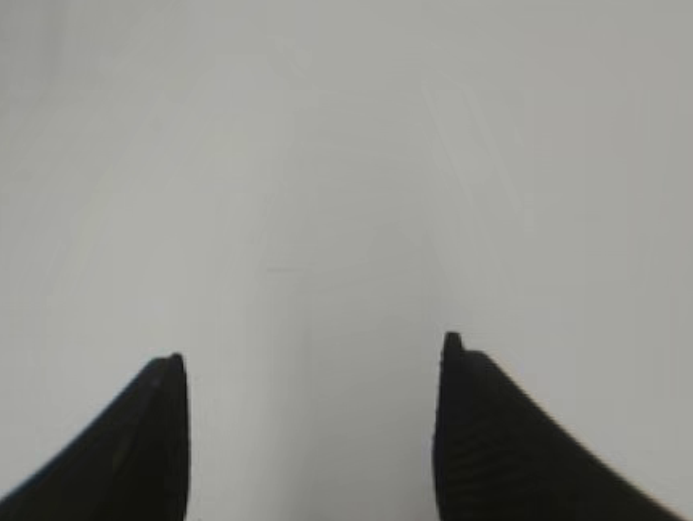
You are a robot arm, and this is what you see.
Let me check the distance from the surface at column 103, row 496 to the surface at column 537, row 44. Roughly is fine. ~45 centimeters
Where along the depth axis is the surface at column 116, row 290, counting from the camera? Roughly is fine. ~38 centimeters
Taking the surface at column 103, row 496 as the closer one, how much farther is the surface at column 537, row 44? Roughly is fine. ~40 centimeters
